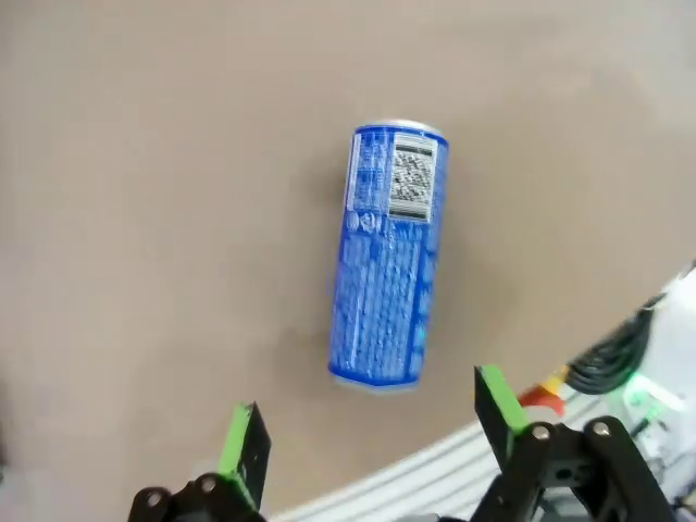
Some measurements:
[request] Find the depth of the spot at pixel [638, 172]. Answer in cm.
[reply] 24.5 cm.
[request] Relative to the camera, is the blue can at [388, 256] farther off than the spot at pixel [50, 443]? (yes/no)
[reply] No.
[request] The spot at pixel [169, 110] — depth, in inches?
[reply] 8.4 in.
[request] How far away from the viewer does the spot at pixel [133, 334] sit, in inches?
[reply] 8.9 in.
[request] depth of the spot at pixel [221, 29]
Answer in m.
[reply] 0.210 m.
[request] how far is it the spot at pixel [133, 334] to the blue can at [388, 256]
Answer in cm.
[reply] 17.1 cm.
